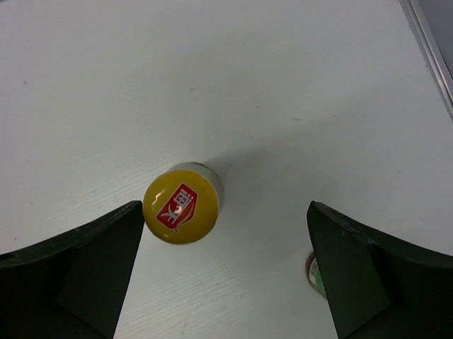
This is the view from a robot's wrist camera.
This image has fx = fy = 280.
Width-wise, the yellow lid comes in at 3cm.
Relative to the camera, the yellow lid sits at a depth of 12cm.
